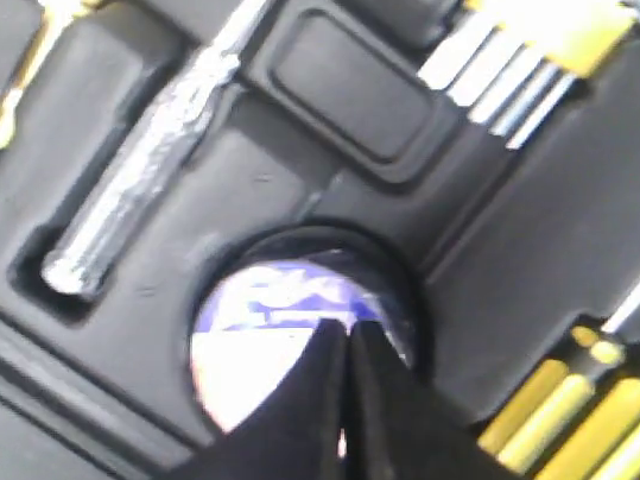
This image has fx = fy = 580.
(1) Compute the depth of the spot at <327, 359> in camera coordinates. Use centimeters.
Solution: 9.7
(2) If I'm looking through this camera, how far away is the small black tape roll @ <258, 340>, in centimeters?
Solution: 13.8
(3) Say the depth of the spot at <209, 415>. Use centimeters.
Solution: 14.9
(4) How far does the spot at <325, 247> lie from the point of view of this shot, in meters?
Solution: 0.145
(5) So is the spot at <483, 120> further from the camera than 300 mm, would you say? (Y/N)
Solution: N
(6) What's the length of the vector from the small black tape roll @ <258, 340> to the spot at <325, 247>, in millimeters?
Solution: 27
